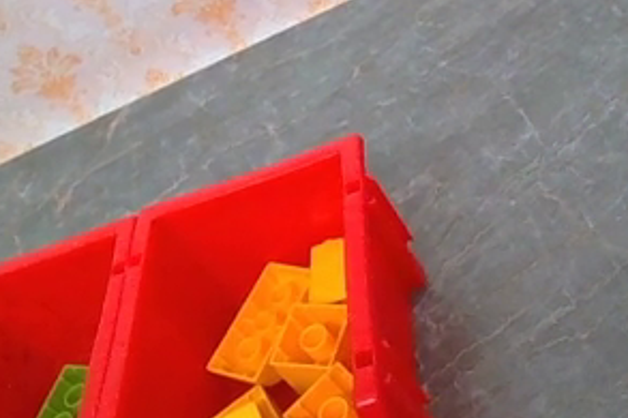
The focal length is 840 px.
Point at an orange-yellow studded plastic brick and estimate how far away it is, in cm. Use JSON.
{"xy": [283, 284], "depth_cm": 41.6}
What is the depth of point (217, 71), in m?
0.62
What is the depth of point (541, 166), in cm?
44.2
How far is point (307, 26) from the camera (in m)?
0.61
